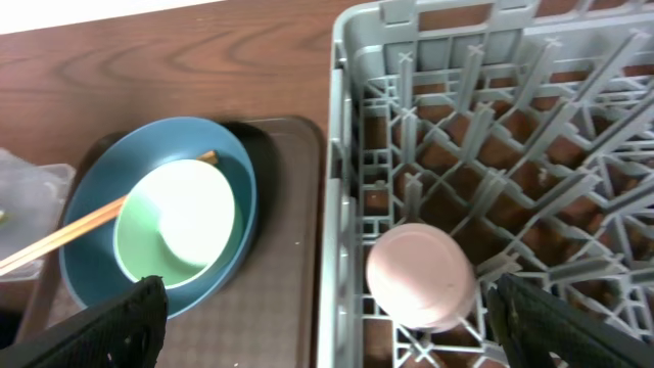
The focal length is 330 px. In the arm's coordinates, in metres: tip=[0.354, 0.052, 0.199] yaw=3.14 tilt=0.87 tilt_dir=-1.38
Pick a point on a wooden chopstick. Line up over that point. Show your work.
Wooden chopstick: at (105, 214)
Going straight down, the gripper lands at: (378, 322)
Offset right in the image ≈ -0.253 m
Offset up in the image ≈ 0.095 m
Image right, in the arm's axes = (cos(yaw), sin(yaw)) = (cos(3.14), sin(3.14)) = (-1.000, 0.002)
Image up, in the arm's axes = (-sin(yaw), cos(yaw)) = (-0.002, -1.000)
Move = offset right × image right + offset up × image up = -0.253 × (-1.000, 0.002) + 0.095 × (-0.002, -1.000) = (0.253, -0.096) m
Goal = tip + move = (0.354, 0.052) + (0.253, -0.096) = (0.607, -0.044) m
Length of the move = √(0.253² + (-0.096)²) = 0.271 m
Lined up already (within 0.02 m)? 0.271 ≥ 0.02, so no
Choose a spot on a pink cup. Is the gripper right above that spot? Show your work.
Pink cup: at (419, 274)
Going straight down, the gripper lands at: (378, 322)
Offset right in the image ≈ 0.032 m
Offset up in the image ≈ 0.024 m
Image right, in the arm's axes = (cos(yaw), sin(yaw)) = (cos(3.14), sin(3.14)) = (-1.000, 0.002)
Image up, in the arm's axes = (-sin(yaw), cos(yaw)) = (-0.002, -1.000)
Move = offset right × image right + offset up × image up = 0.032 × (-1.000, 0.002) + 0.024 × (-0.002, -1.000) = (-0.032, -0.024) m
Goal = tip + move = (0.354, 0.052) + (-0.032, -0.024) = (0.322, 0.028) m
Length of the move = √((-0.032)² + (-0.024)²) = 0.040 m
Lined up (within 0.02 m)? 0.040 ≥ 0.02, so no
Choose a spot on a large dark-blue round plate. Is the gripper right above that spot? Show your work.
Large dark-blue round plate: at (176, 138)
Going straight down, the gripper lands at: (378, 322)
Offset right in the image ≈ -0.205 m
Offset up in the image ≈ 0.184 m
Image right, in the arm's axes = (cos(yaw), sin(yaw)) = (cos(3.14), sin(3.14)) = (-1.000, 0.002)
Image up, in the arm's axes = (-sin(yaw), cos(yaw)) = (-0.002, -1.000)
Move = offset right × image right + offset up × image up = -0.205 × (-1.000, 0.002) + 0.184 × (-0.002, -1.000) = (0.205, -0.184) m
Goal = tip + move = (0.354, 0.052) + (0.205, -0.184) = (0.559, -0.132) m
Length of the move = √(0.205² + (-0.184)²) = 0.275 m
Lined up (within 0.02 m)? 0.275 ≥ 0.02, so no
